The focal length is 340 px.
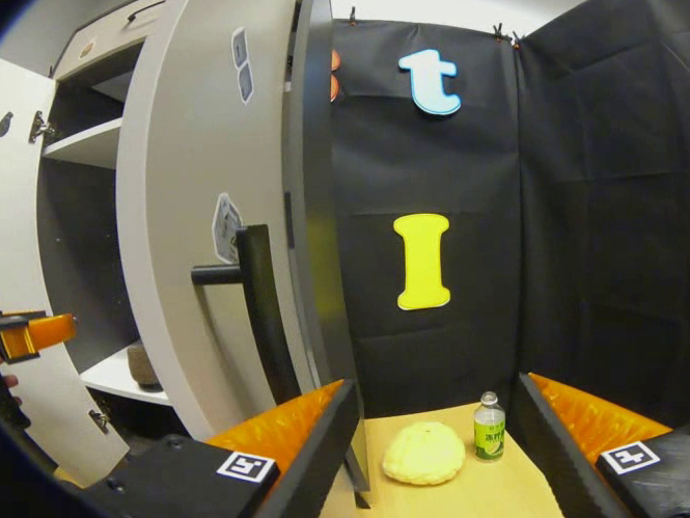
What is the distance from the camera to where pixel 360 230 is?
0.966m

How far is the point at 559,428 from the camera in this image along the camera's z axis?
7.9cm

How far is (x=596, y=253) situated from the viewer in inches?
25.83

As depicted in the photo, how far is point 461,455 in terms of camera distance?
0.576 meters

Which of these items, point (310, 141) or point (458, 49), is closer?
point (310, 141)

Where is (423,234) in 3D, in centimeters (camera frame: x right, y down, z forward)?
(23.5, -8.4, 97.3)

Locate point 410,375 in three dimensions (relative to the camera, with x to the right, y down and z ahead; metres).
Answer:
(0.197, 0.441, 1.032)

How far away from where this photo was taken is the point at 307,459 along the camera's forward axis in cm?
8.7

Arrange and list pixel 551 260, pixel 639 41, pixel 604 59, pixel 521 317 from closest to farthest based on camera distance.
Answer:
pixel 639 41
pixel 604 59
pixel 551 260
pixel 521 317

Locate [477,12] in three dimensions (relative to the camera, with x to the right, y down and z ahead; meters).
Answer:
(0.439, -1.087, 0.880)

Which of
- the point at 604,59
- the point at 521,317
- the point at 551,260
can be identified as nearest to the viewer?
the point at 604,59

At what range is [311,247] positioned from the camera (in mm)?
375

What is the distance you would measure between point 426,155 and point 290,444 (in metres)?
0.975

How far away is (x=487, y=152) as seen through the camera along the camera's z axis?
931mm

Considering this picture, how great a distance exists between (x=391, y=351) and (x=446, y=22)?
133.7 centimetres

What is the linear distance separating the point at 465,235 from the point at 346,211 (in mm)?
375

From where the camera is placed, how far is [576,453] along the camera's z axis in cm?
6.3

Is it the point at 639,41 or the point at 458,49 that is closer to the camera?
the point at 639,41

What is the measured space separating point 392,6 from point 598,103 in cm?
84.3

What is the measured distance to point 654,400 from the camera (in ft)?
1.489

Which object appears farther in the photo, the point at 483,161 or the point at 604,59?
the point at 483,161

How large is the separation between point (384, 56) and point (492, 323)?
42.14 inches

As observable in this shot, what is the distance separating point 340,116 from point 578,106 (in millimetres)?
686
